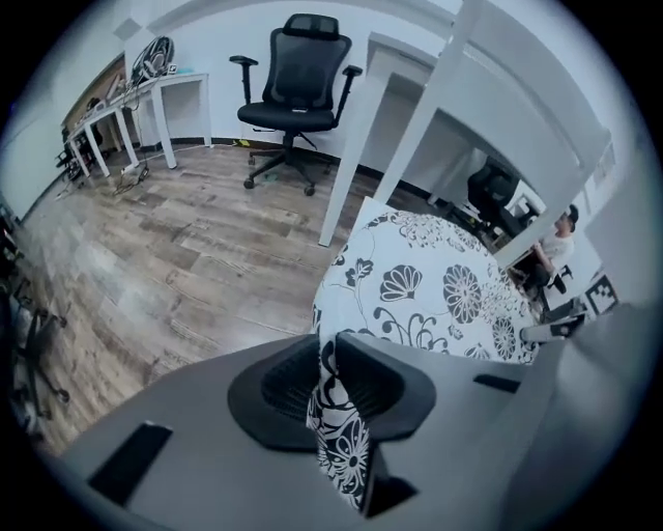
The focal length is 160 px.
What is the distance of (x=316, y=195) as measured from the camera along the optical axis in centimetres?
93.3

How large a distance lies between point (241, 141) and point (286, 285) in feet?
4.79

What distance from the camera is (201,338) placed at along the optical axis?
0.42m

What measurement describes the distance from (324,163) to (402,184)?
0.72 m

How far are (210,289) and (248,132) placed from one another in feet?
4.59

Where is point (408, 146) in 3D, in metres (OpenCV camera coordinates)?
(0.117, -0.176, 0.188)

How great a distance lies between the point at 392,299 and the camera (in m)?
0.13

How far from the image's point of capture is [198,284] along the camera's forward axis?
50.4 cm

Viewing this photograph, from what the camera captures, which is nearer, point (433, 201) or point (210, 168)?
point (210, 168)

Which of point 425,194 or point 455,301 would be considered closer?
point 455,301

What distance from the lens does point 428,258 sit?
0.520 ft

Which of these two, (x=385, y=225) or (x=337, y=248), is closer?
(x=385, y=225)

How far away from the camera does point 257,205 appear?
0.78m

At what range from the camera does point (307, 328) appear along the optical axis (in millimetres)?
534

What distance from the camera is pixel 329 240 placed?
69.7 centimetres

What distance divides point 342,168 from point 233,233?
22.13 inches

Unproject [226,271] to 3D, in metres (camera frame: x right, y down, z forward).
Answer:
(-0.421, 0.031, 0.563)

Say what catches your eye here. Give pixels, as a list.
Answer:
- printed fabric [334, 416]
- black office chair [295, 74]
